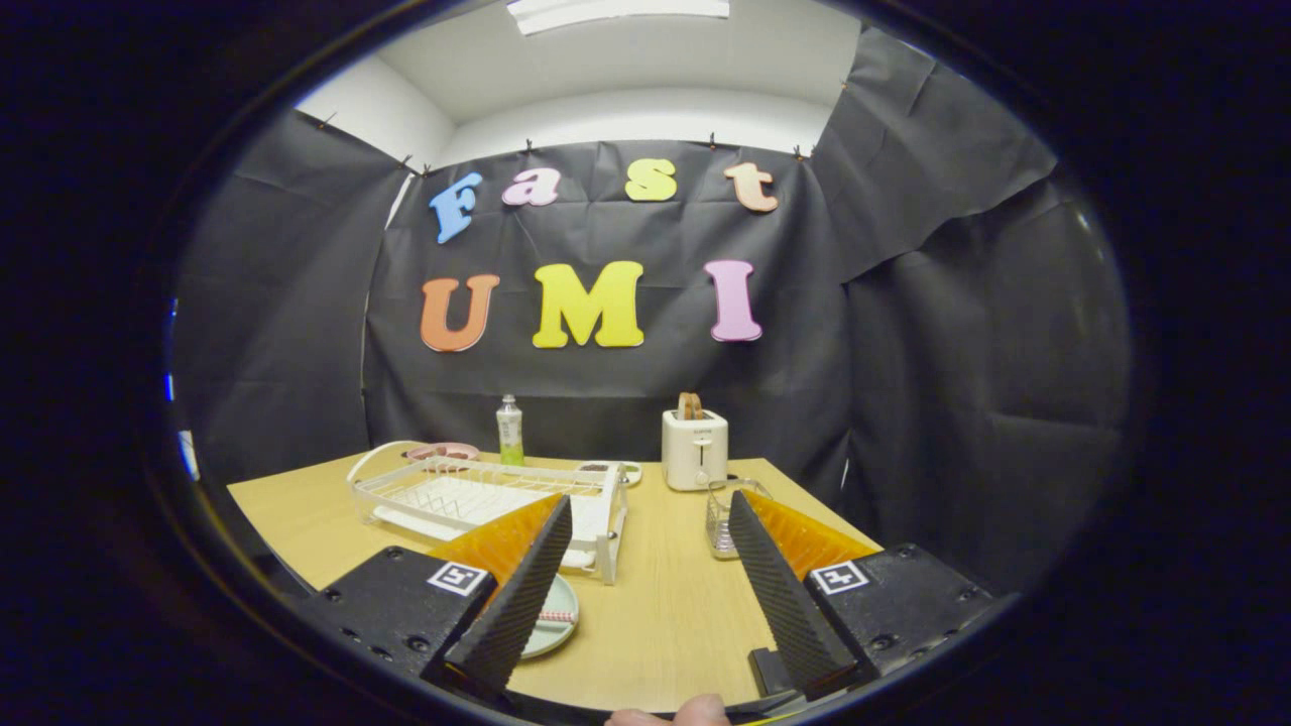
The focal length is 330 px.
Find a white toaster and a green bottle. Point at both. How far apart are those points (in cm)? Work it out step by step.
White toaster: at (695, 449), depth ~ 62.9 cm
Green bottle: at (510, 432), depth ~ 70.3 cm
Offset in the image plane ~ 42.1 cm
Depth offset = 70.3 - 62.9 = 7.4 cm
Distance = sqrt(offset in the image plane**2 + depth offset**2) = sqrt(42.1**2 + 7.4**2) = 42.7 cm
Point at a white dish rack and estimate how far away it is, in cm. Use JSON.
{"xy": [475, 494], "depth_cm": 49.8}
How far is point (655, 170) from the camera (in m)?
1.040
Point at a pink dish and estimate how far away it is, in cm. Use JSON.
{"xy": [444, 450], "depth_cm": 75.6}
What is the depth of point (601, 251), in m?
1.000
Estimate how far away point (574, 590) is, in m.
0.268
